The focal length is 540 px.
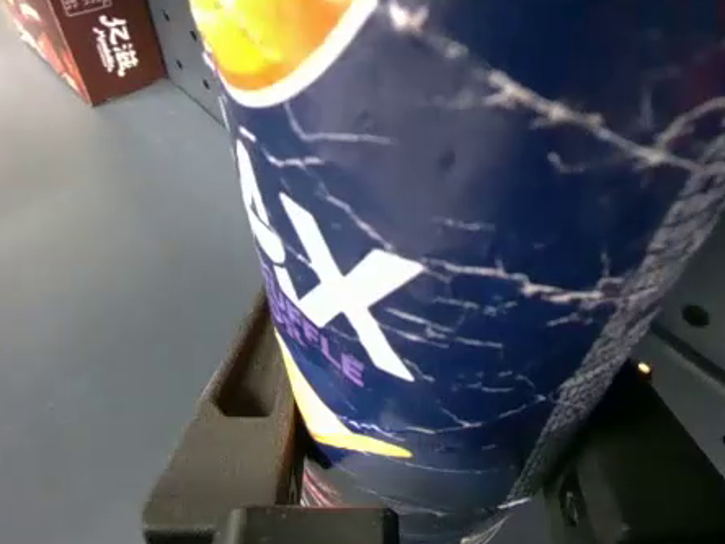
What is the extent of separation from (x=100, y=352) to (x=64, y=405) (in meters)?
0.022

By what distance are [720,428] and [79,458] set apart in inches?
7.46

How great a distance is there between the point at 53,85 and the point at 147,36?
0.219 feet

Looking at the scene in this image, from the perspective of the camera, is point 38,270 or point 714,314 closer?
point 714,314

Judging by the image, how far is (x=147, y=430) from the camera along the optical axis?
17.7 cm

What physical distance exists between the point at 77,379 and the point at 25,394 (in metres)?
0.017

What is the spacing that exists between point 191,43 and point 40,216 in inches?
4.29

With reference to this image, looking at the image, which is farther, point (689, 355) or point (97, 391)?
point (97, 391)

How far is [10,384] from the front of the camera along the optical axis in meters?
0.186

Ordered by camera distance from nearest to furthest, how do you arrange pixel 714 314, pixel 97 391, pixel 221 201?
pixel 714 314
pixel 97 391
pixel 221 201

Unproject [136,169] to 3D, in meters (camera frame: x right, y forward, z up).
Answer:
(-0.106, 0.253, 0.049)

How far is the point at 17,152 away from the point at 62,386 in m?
0.136

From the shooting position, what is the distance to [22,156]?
0.257 meters

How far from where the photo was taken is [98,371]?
190 millimetres

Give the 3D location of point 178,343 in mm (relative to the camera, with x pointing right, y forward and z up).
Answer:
(-67, 197, -26)

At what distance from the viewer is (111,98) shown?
0.277 metres

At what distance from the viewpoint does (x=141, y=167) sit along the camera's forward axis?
0.254m

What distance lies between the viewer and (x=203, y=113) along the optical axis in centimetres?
27.9

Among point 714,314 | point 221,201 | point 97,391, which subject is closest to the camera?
point 714,314

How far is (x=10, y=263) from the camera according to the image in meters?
0.218

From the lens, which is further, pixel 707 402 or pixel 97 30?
pixel 97 30

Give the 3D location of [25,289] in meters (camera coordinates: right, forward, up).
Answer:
(-0.132, 0.210, -0.007)

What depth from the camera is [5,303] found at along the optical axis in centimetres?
20.6
